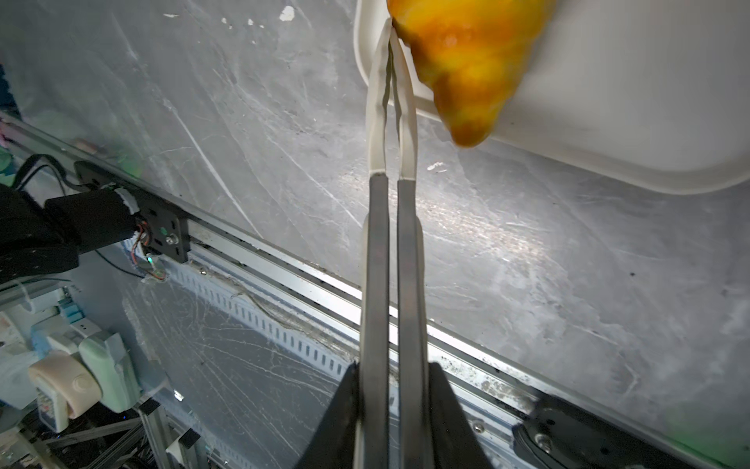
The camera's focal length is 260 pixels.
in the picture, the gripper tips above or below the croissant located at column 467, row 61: Below.
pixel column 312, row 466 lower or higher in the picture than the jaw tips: Lower.
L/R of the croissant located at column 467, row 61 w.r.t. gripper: Right.
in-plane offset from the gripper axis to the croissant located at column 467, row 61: 3.2 cm to the right, 9.6 cm up.
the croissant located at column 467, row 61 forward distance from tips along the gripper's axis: 6.1 cm.
